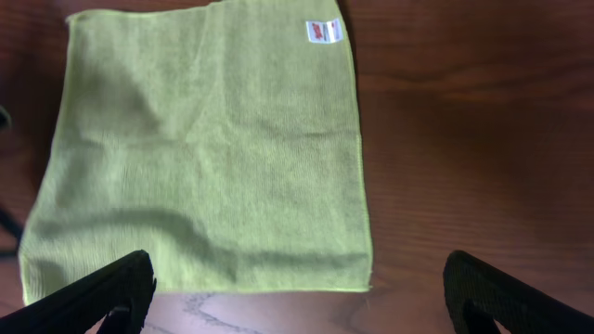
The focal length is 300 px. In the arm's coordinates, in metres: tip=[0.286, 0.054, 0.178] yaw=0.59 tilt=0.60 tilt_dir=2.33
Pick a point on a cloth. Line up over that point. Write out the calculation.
Cloth: pixel (205, 171)
Going straight down, the gripper lands at: (318, 235)
Gap right in the picture ~ -0.112 m
Gap up in the picture ~ 0.062 m
Picture right, in the arm's axes = (cos(yaw), sin(yaw)) = (cos(0.59), sin(0.59)) = (0.831, 0.556)
Picture up, in the arm's axes = (-sin(yaw), cos(yaw)) = (-0.556, 0.831)
Move = gap right * picture right + gap up * picture up = -0.112 * (0.831, 0.556) + 0.062 * (-0.556, 0.831) = (-0.128, -0.011) m
Goal = tip + move = (0.286, 0.054) + (-0.128, -0.011) = (0.158, 0.043) m
Distance to move = sqrt((-0.128)**2 + (-0.011)**2) = 0.128 m
Lined up to begin with (within 0.02 m)? 0.128 >= 0.02, so no
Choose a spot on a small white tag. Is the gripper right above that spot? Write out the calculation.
Small white tag: pixel (325, 32)
Going straight down, the gripper lands at: (318, 235)
Gap right in the picture ~ 0.009 m
Gap up in the picture ~ 0.202 m
Picture right, in the arm's axes = (cos(yaw), sin(yaw)) = (cos(0.59), sin(0.59)) = (0.831, 0.556)
Picture up, in the arm's axes = (-sin(yaw), cos(yaw)) = (-0.556, 0.831)
Move = gap right * picture right + gap up * picture up = 0.009 * (0.831, 0.556) + 0.202 * (-0.556, 0.831) = (-0.105, 0.173) m
Goal = tip + move = (0.286, 0.054) + (-0.105, 0.173) = (0.181, 0.227) m
Distance to move = sqrt((-0.105)**2 + 0.173**2) = 0.202 m
Lined up (within 0.02 m)? 0.202 >= 0.02, so no
